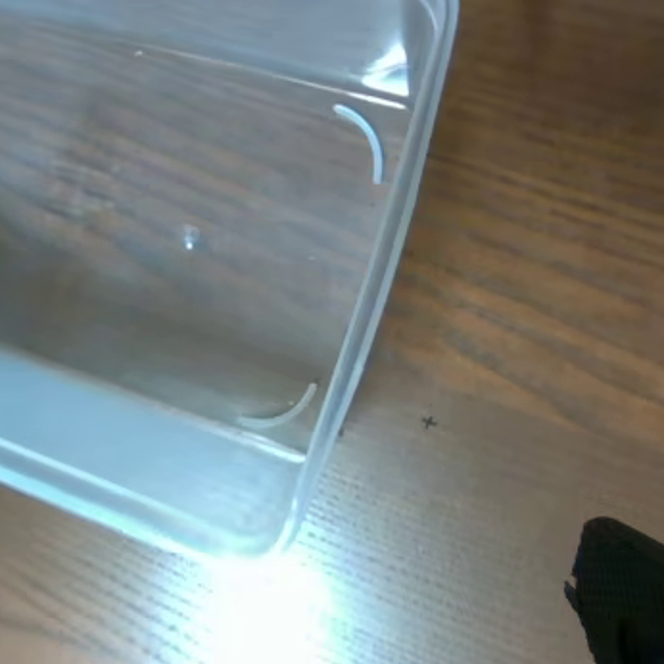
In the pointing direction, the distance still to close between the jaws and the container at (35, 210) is 0.23 m.
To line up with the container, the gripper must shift left.
